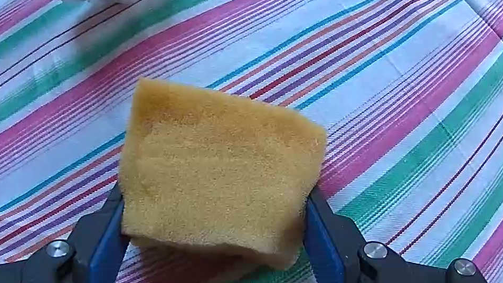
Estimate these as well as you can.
Could a parallel gripper set to 9 cm close around the yellow sponge @ (221, 173)?
[a] Yes
[b] No
Answer: a
What depth does the camera see the yellow sponge @ (221, 173) at?
[a] 10.3 cm
[b] 5.7 cm
[c] 3.2 cm
Answer: a
